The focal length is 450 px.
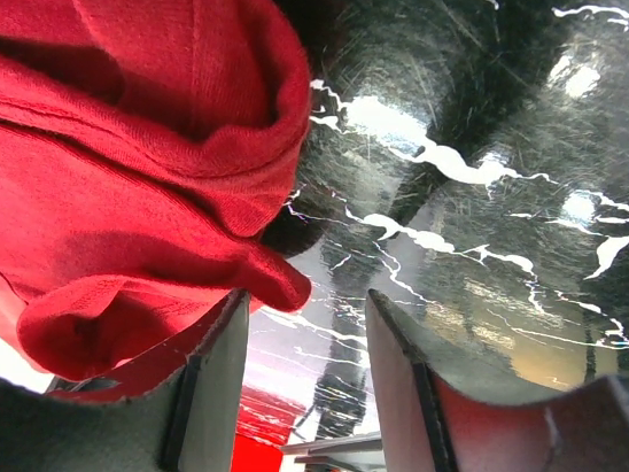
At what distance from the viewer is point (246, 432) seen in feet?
2.27

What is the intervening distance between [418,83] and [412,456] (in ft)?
0.24

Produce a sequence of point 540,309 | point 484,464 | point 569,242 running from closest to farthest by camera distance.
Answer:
point 484,464
point 569,242
point 540,309

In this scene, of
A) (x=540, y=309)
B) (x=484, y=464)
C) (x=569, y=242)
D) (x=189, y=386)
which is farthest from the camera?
(x=540, y=309)

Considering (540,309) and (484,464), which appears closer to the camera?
(484,464)

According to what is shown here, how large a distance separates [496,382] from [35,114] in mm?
112

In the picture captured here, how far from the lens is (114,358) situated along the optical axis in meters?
0.24

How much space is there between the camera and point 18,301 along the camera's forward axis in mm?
286

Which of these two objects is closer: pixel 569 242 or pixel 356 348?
pixel 569 242

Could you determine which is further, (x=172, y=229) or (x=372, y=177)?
(x=172, y=229)

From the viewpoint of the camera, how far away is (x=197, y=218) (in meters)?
0.14

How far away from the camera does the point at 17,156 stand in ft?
0.45

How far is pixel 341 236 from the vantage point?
14.8cm

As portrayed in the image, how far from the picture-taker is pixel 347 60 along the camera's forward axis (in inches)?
3.63

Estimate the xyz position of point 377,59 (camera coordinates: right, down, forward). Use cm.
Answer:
(1.2, -3.5, 9.0)

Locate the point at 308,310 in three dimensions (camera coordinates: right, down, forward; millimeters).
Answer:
(-3, 35, 210)

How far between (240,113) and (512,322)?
0.423 ft

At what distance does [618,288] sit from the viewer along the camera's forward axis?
0.13 m

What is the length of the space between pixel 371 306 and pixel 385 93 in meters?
0.07

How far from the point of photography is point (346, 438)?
0.48m

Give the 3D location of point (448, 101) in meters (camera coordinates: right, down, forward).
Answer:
(0.028, -0.028, 0.094)

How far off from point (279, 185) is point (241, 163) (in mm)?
25
